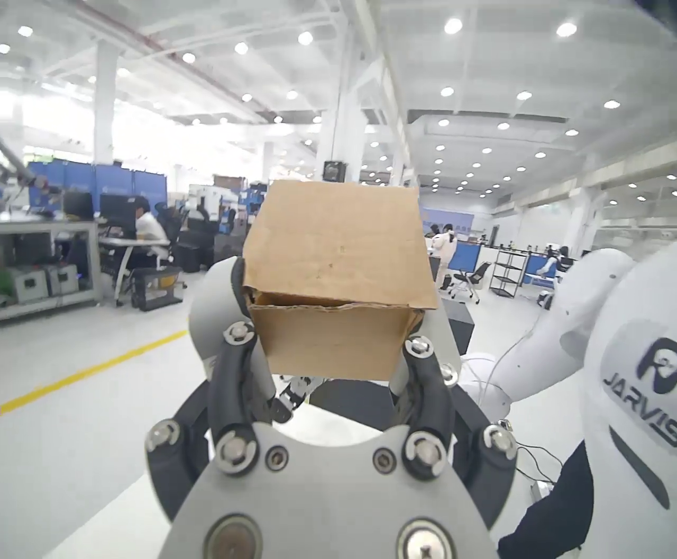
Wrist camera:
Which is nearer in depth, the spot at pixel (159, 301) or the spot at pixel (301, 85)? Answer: The spot at pixel (159, 301).
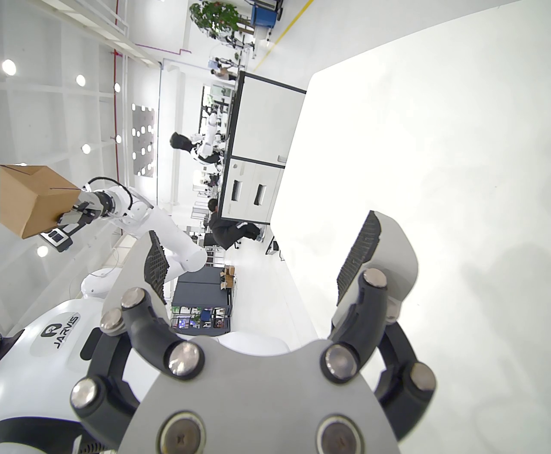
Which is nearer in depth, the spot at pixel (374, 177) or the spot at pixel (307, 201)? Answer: The spot at pixel (374, 177).
